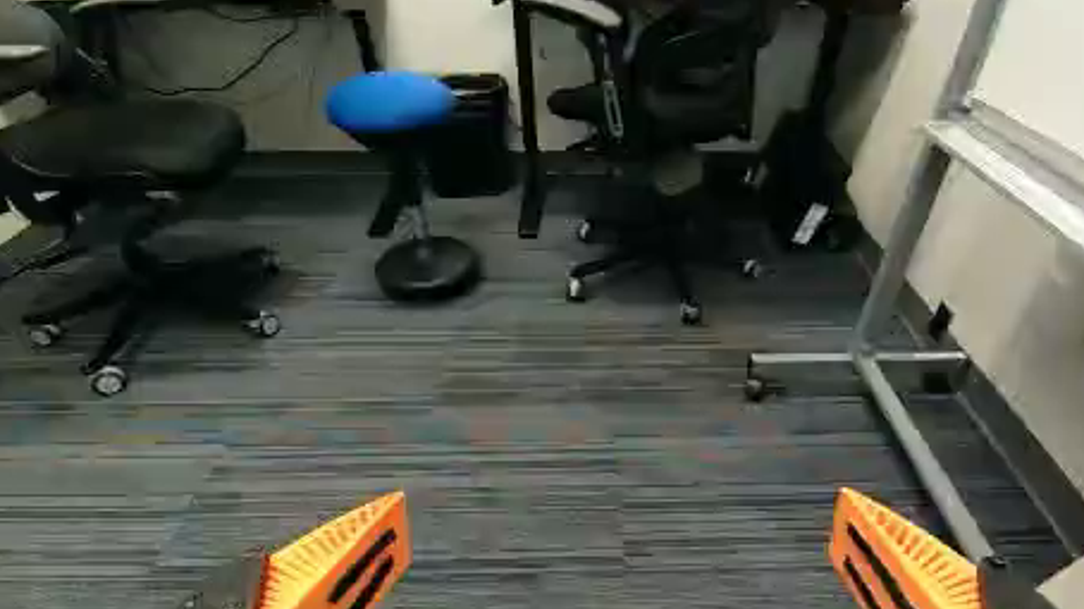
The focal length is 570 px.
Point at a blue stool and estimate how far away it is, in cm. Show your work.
Position in the image: (390, 113)
Edges: (385, 73), (420, 299)
Size in pixels = sqrt((420 - 385)^2 + (299 - 73)^2) = 229 px
Physical size: about 60.5 cm
Distance from the camera = focal length * physical size / size in pixels = 570 * 60.5 / 229 = 150.6 cm
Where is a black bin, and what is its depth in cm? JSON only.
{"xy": [471, 163], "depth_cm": 226.4}
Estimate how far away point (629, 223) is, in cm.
201.6
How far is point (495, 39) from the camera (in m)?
2.176
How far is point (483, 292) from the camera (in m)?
1.823
